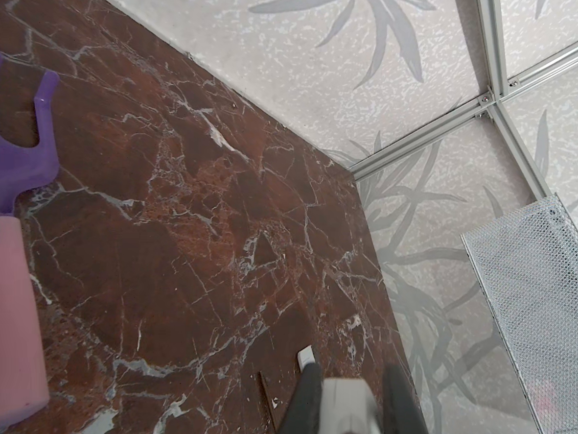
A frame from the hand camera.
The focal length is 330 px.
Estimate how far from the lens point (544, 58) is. About 0.59m.
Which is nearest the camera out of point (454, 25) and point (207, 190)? Going with point (207, 190).
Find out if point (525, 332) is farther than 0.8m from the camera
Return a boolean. False
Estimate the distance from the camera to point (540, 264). 0.53m, roughly.
